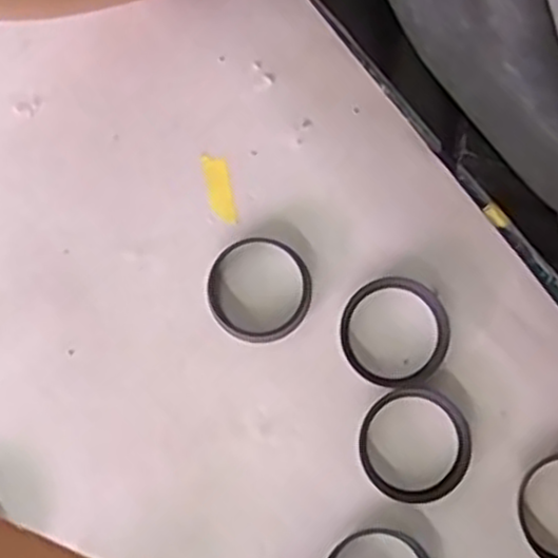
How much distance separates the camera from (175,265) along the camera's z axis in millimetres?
348

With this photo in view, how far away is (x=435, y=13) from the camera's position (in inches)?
18.10

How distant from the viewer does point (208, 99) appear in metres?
0.356

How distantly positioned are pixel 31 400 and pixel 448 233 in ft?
0.616

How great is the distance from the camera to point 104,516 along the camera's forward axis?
12.99 inches

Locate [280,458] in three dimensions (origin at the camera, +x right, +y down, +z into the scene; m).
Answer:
(0.001, 0.073, 0.334)

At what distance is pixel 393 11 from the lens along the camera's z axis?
475 millimetres

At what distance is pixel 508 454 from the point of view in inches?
12.99

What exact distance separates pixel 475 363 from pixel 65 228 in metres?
0.183

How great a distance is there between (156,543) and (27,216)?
14.6 cm

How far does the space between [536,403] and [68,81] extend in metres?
0.245

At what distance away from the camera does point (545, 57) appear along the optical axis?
0.423 m

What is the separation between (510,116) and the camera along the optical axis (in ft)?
1.428

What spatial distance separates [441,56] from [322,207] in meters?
0.165

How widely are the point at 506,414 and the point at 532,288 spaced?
0.053 meters

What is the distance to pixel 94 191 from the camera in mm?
352

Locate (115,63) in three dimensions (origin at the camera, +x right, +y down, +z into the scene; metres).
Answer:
(-0.074, -0.097, 0.360)

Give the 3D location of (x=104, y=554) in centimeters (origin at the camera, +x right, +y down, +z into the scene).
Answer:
(-6.7, 10.7, 32.5)
